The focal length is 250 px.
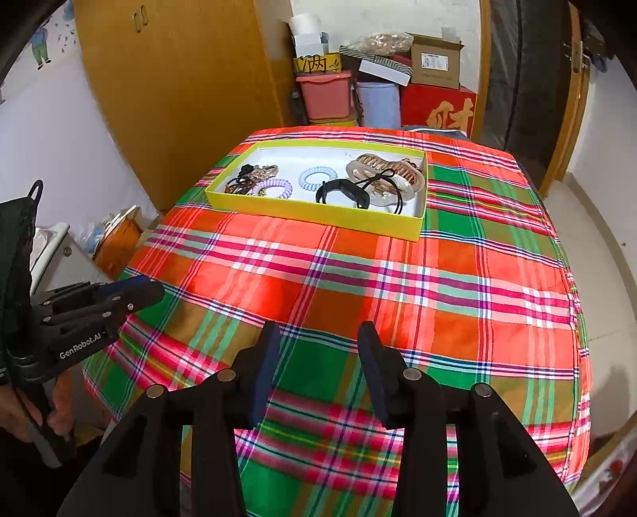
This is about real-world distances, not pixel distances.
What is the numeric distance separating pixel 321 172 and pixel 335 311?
0.719 ft

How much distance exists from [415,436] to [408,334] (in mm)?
143

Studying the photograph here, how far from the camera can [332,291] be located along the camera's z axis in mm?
220

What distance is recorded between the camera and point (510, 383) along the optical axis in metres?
0.139

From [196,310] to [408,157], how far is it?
0.336 metres

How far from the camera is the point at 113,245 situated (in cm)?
66.0

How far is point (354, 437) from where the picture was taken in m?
0.143

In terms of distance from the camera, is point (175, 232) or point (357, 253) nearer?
point (357, 253)

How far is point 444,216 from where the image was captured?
0.847ft

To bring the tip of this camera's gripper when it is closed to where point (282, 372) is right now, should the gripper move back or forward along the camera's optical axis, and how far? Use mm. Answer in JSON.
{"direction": "forward", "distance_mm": 51}

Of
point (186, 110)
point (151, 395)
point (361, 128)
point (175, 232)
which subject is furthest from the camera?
point (186, 110)

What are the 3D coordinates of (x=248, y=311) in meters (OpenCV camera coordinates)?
(-0.064, 0.041, 0.220)

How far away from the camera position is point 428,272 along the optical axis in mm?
216

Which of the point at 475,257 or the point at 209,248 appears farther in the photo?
the point at 209,248

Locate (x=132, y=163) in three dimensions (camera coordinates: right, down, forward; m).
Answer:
(-0.897, -0.503, 0.859)

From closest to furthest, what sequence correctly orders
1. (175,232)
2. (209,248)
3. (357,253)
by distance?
(357,253) → (209,248) → (175,232)

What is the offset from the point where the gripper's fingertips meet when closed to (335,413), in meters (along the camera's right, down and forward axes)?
(0.012, 0.071, 0.027)

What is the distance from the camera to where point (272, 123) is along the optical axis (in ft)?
2.429

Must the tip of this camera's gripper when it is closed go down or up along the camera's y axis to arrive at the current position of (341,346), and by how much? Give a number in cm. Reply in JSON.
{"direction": "down", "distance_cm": 2.7}

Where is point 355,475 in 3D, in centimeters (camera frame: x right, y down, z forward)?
(2.7, 14.7, 12.3)

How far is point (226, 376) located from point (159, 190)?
127.6 centimetres

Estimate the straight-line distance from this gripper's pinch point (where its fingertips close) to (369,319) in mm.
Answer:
82

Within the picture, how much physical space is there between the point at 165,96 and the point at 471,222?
1011 millimetres

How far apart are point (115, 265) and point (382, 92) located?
123.4 cm

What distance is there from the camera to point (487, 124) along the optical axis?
1.192 m

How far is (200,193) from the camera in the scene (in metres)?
0.364

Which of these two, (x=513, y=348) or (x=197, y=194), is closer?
(x=513, y=348)
